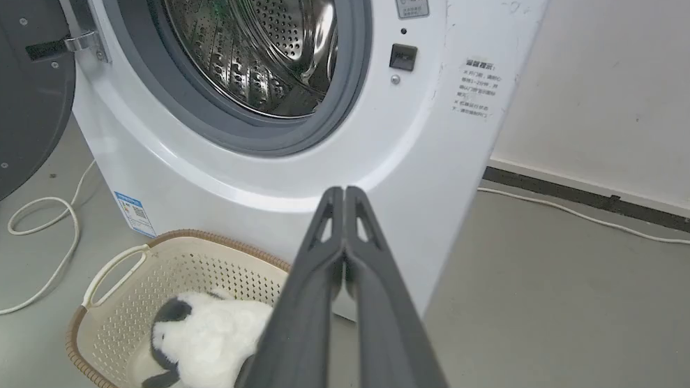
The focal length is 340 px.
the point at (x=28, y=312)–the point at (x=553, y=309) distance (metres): 0.978
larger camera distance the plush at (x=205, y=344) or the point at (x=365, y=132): plush at (x=205, y=344)
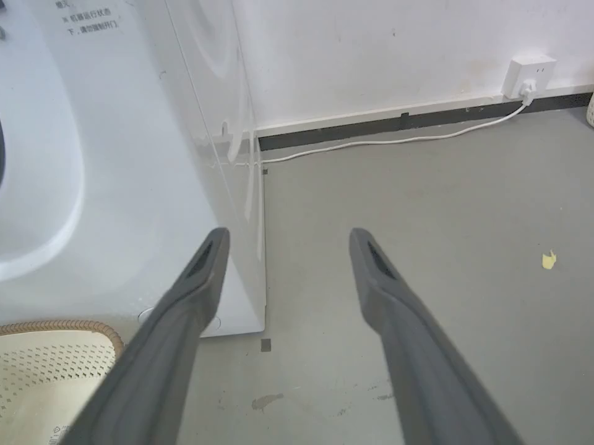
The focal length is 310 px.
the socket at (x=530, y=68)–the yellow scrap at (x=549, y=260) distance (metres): 0.484
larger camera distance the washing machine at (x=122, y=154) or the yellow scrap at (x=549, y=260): yellow scrap
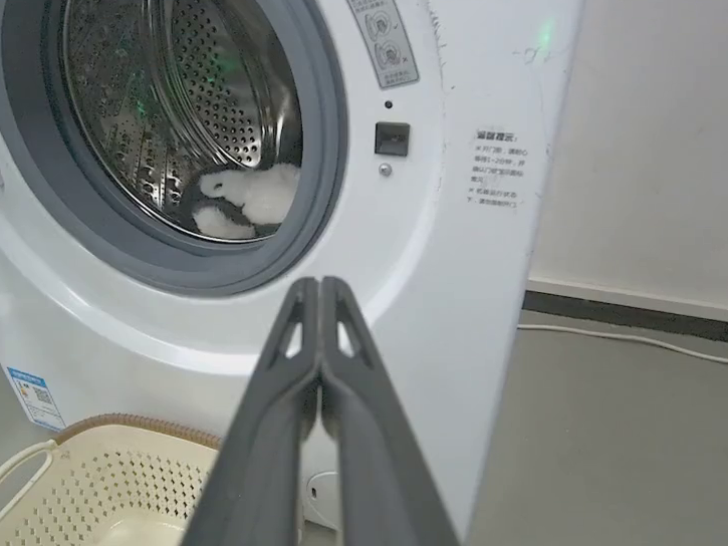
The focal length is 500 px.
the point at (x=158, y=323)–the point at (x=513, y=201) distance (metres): 0.369
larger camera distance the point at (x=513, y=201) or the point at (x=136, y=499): point at (x=136, y=499)
